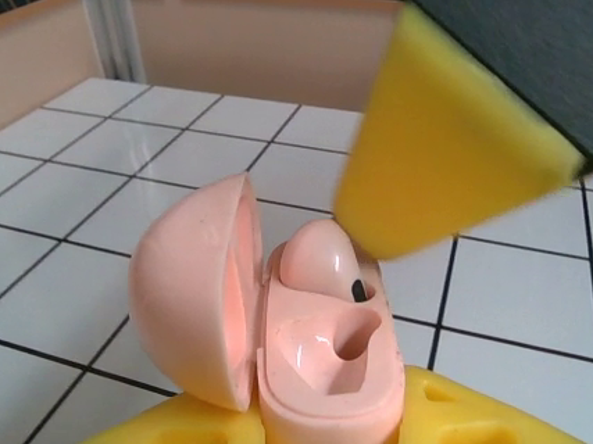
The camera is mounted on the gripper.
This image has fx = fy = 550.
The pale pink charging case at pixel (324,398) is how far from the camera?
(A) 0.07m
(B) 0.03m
(A)
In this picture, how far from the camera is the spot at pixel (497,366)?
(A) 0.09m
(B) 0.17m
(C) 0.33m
(C)
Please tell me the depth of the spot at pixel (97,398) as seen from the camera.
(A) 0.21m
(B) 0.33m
(B)
